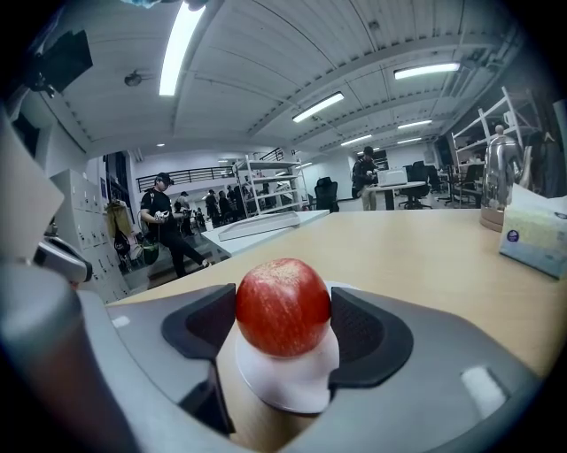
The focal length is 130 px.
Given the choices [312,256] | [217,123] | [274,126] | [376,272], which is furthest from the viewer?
[274,126]

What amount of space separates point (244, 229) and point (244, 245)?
126 millimetres

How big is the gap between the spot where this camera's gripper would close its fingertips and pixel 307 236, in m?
0.319

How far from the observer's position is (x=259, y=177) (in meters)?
3.105

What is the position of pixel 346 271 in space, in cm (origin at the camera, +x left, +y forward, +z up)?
(-10.2, 20.1, -8.1)

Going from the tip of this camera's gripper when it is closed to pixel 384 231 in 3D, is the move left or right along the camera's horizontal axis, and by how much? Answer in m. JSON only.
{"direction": "right", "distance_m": 0.270}

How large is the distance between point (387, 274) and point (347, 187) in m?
5.390

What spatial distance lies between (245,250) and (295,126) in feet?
13.811

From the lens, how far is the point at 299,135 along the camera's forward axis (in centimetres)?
414.8

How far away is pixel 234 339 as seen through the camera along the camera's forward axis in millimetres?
118

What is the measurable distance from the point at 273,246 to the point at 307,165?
570.1 centimetres

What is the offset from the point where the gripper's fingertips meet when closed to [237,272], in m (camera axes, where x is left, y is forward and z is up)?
(0.097, 0.175, -0.060)

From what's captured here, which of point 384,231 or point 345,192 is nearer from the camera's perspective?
point 384,231

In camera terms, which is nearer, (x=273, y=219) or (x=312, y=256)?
(x=312, y=256)

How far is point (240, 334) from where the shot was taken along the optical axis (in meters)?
0.115

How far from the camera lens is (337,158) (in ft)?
15.440

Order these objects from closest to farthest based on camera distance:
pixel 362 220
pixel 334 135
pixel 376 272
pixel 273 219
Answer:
1. pixel 376 272
2. pixel 362 220
3. pixel 273 219
4. pixel 334 135

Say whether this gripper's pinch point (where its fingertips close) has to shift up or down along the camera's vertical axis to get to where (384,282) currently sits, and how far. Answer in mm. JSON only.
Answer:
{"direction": "down", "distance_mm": 30}

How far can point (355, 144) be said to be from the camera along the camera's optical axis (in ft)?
14.938

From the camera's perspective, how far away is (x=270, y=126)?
3.256m

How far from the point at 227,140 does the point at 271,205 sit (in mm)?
2203

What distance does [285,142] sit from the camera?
4271 millimetres

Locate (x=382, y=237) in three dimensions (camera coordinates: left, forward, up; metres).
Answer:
(-0.230, 0.275, -0.038)

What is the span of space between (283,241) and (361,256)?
0.784 feet

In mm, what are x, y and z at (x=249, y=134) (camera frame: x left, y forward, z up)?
(958, 3255, 2381)

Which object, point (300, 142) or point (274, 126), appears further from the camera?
point (300, 142)

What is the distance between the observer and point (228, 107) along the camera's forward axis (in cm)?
204.1
